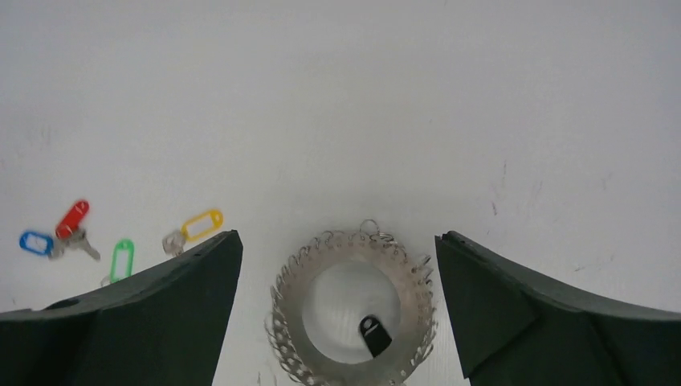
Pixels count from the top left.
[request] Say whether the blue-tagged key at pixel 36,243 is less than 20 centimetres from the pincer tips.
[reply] no
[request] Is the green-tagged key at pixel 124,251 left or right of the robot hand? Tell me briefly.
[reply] Should be left.
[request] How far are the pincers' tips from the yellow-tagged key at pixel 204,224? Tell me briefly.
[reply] approx 27.0 centimetres
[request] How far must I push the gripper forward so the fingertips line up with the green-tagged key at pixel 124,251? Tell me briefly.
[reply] About 11.4 centimetres, forward only.
